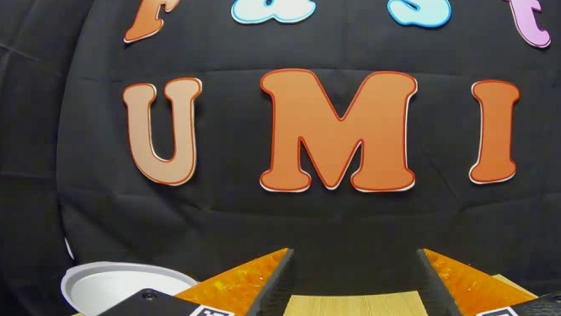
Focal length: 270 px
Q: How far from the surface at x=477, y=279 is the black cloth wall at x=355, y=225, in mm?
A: About 390 millimeters.
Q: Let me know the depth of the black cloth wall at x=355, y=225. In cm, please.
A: About 45.9 centimeters.
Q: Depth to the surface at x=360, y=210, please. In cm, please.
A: About 45.2 centimeters.
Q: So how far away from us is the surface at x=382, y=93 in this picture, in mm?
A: About 410 millimeters.
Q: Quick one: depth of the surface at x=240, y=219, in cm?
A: About 52.3 centimeters.
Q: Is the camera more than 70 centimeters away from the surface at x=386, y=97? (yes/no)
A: No.
